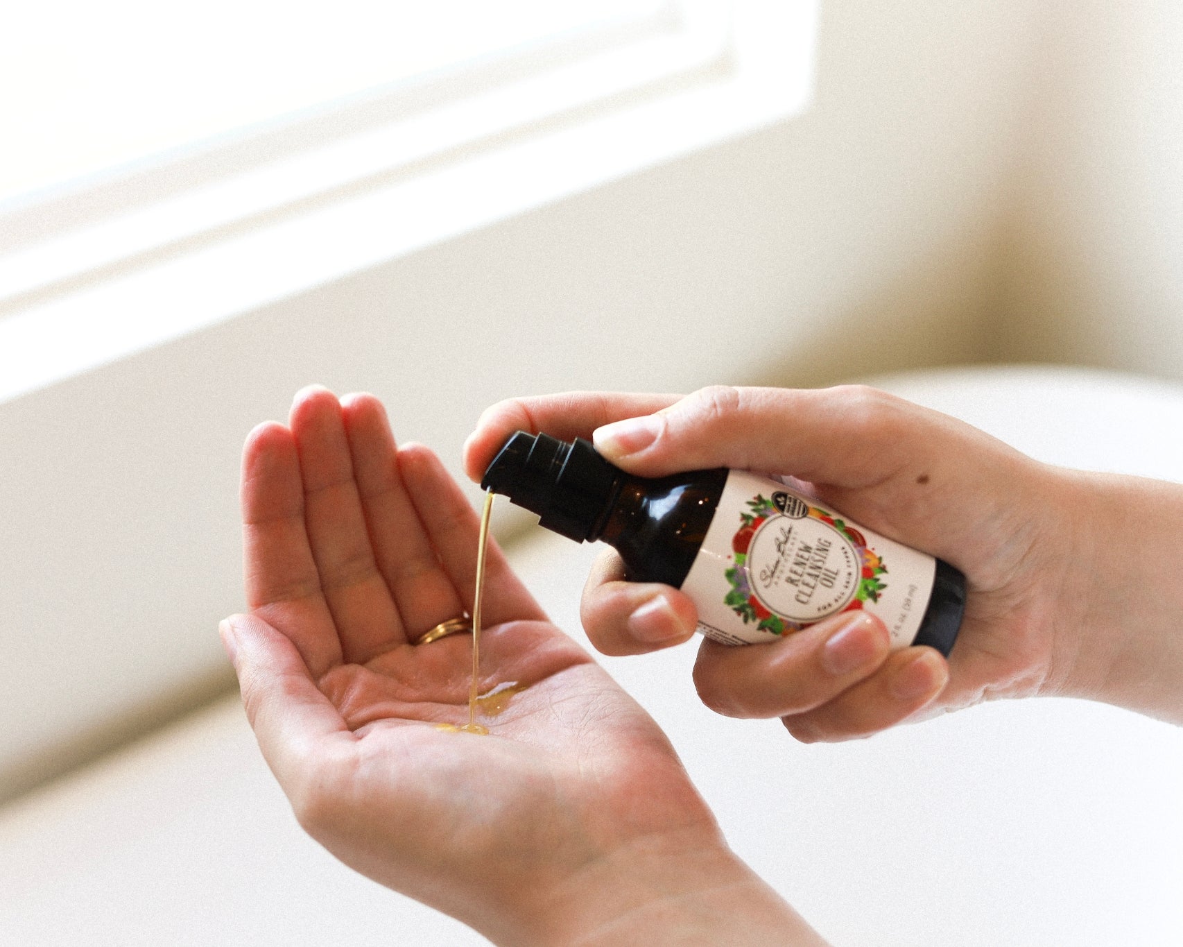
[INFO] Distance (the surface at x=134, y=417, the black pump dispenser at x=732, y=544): 248 mm
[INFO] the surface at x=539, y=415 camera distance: 532 mm
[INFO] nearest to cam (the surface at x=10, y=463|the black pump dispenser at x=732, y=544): the black pump dispenser at x=732, y=544
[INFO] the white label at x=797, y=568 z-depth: 470 mm
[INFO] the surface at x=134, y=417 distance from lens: 612 mm
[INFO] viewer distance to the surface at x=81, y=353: 601 mm
